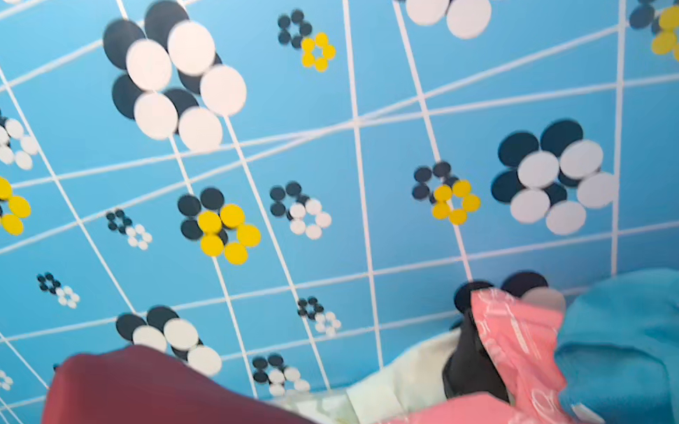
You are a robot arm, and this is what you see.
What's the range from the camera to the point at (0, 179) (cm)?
Approximately 57.5 cm.
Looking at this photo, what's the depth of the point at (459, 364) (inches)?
Approximately 24.5 in.
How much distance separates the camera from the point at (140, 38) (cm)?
Approximately 50.4 cm.
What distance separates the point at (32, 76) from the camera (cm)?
Approximately 51.7 cm.
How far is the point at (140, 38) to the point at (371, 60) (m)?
Approximately 0.263 m.
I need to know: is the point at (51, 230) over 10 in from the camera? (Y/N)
Y.
